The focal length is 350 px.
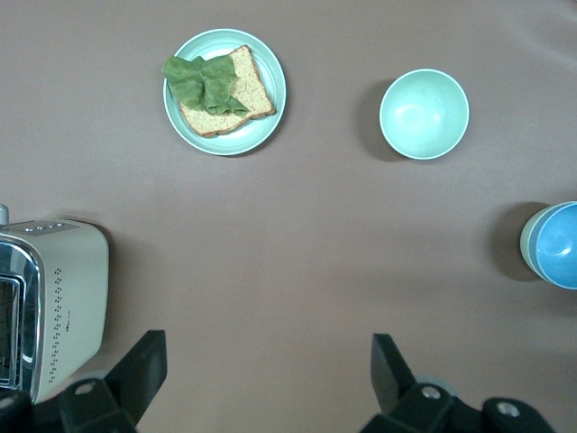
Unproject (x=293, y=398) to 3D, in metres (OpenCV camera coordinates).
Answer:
(0.004, 0.324, 0.634)

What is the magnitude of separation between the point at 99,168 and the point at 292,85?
0.363m

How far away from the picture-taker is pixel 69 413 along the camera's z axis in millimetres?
94

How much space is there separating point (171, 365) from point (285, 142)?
45.3cm

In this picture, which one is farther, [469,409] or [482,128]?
[482,128]

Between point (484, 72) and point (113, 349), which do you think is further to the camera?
point (113, 349)

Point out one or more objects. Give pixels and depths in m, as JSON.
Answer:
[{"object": "green bowl", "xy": [527, 244], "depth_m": 0.543}]

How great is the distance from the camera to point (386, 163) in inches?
23.18

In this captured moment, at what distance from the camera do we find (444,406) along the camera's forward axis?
3.87 inches

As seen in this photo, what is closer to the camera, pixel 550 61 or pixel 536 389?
pixel 550 61

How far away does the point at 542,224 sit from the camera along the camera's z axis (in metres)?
0.519

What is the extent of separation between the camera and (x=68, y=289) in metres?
0.506

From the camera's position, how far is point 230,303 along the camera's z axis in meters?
0.622

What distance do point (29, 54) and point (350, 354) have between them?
0.758 meters

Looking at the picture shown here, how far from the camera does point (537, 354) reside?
1.995ft

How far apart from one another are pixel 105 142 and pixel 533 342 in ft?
2.701

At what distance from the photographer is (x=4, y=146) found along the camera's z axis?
0.606 meters

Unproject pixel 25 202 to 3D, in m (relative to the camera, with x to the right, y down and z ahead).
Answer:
(-0.472, -0.032, 0.615)
